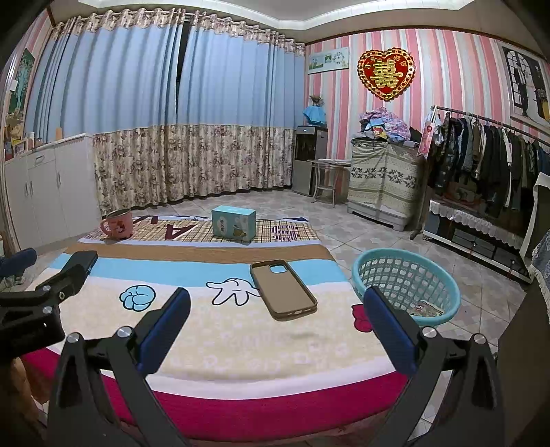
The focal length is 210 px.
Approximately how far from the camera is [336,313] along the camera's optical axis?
29.8 cm

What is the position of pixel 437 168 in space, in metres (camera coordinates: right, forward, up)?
(1.654, 1.654, 0.583)

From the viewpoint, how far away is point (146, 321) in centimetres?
7.1

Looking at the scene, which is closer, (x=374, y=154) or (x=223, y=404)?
(x=223, y=404)

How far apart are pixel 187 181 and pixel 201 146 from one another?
0.48 metres

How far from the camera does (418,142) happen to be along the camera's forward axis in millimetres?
1698

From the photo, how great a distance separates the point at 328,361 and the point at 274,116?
3160 millimetres

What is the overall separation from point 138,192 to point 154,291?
7.581ft

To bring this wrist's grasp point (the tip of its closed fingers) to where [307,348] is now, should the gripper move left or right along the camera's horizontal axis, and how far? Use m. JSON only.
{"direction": "right", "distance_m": 0.040}

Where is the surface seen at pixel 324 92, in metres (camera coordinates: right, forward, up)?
(0.745, 2.742, 2.049)

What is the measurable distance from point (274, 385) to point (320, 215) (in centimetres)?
214.1

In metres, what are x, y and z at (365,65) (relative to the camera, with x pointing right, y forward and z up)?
(1.222, 2.091, 2.188)

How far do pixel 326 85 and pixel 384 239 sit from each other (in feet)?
8.08

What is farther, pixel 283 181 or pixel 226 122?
pixel 283 181

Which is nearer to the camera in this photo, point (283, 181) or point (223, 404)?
point (223, 404)

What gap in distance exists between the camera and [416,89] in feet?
5.59

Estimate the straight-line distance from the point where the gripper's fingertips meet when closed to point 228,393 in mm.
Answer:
156

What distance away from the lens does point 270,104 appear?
8.895 feet

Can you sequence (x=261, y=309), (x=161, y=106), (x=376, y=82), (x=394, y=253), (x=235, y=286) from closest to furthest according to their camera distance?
(x=261, y=309) → (x=235, y=286) → (x=394, y=253) → (x=161, y=106) → (x=376, y=82)

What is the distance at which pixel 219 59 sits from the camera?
2.04 meters

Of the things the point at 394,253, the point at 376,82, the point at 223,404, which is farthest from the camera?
the point at 376,82

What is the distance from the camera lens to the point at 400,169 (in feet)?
5.86

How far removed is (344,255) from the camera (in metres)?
1.47

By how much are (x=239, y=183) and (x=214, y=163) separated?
0.47m

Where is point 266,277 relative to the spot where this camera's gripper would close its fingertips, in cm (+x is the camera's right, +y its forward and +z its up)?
(-1.9, 25.5, -6.0)

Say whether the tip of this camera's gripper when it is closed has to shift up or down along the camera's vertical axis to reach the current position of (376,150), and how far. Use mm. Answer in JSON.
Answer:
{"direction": "up", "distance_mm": 818}

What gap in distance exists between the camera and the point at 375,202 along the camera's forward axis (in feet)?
6.84
